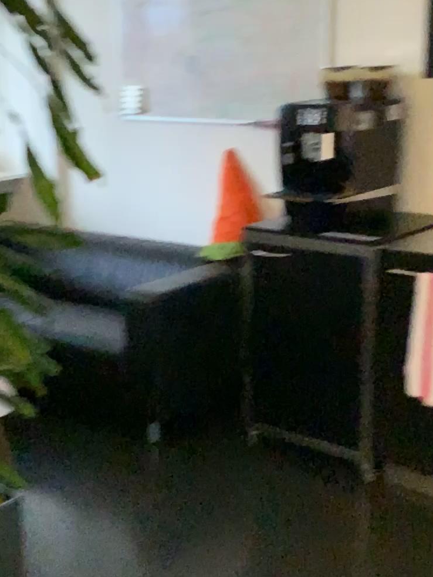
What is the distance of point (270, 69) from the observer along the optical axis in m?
3.98

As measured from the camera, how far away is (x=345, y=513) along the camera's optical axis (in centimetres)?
322

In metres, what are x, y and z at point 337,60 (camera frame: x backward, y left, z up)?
(-3.78, -0.48, 0.91)

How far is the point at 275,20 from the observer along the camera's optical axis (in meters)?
3.91

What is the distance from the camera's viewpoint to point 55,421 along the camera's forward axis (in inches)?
157

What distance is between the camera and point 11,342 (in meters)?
1.59

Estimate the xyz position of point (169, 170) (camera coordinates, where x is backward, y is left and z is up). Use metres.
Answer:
(-4.44, 0.22, 0.56)

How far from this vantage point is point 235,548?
118 inches

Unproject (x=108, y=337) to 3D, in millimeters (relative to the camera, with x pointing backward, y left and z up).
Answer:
(-3677, 429, -196)

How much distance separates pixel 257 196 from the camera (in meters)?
4.14

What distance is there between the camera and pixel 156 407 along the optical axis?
3741 mm

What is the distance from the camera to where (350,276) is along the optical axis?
327cm
